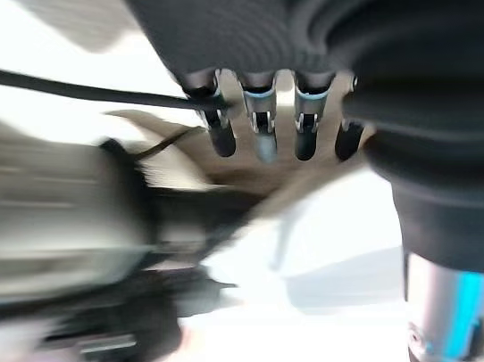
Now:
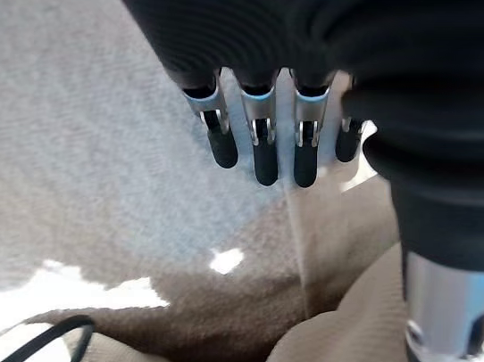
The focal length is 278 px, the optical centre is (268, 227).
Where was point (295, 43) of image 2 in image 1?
on the gripper
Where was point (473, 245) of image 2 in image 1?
on the gripper
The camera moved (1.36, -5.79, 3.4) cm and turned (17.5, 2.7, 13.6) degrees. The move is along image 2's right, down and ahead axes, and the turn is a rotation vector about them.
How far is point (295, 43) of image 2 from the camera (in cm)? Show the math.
Same point in image 1: it moves with the camera, so can't triangulate
Estimated depth ≈ 6.1 cm
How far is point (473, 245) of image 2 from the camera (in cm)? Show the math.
Same point in image 1: it moves with the camera, so can't triangulate
Estimated depth ≈ 6.0 cm
